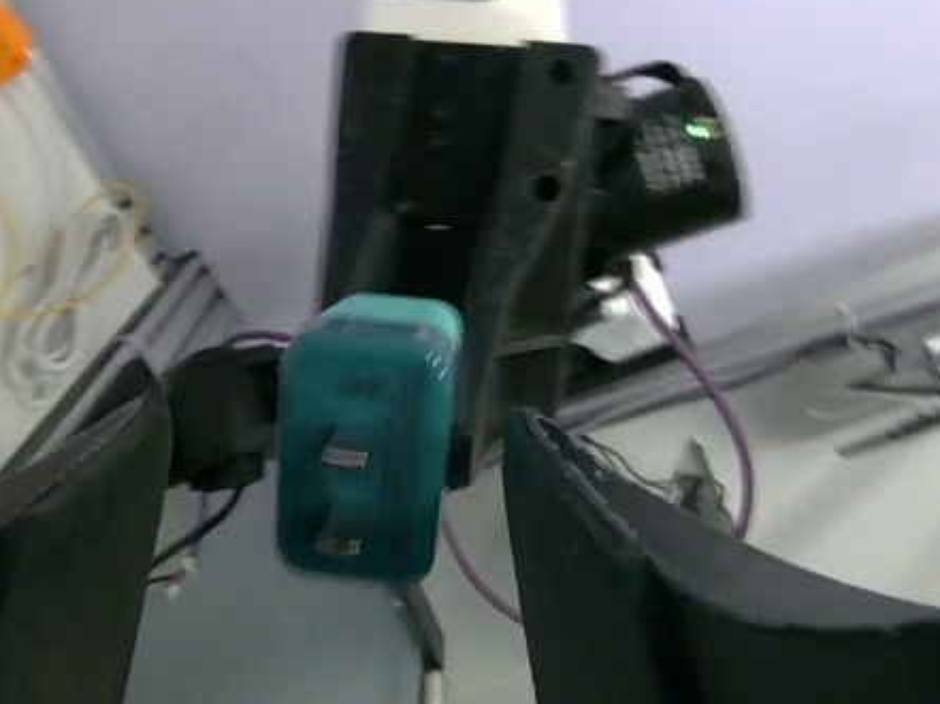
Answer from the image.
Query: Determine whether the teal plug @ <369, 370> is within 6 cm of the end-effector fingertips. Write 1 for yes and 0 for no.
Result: 1
